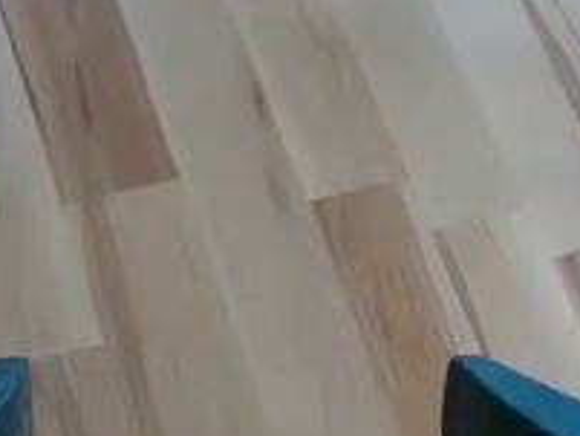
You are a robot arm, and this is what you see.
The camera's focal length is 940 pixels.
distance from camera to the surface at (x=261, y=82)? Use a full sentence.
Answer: In this image, the depth of the surface at (x=261, y=82) is roughly 35.5 cm.
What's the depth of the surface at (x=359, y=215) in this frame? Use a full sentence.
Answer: The distance between the lens and the surface at (x=359, y=215) is 34.9 cm.
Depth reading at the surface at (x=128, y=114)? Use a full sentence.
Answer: As far as I can tell, the surface at (x=128, y=114) is 32.9 cm from the camera.
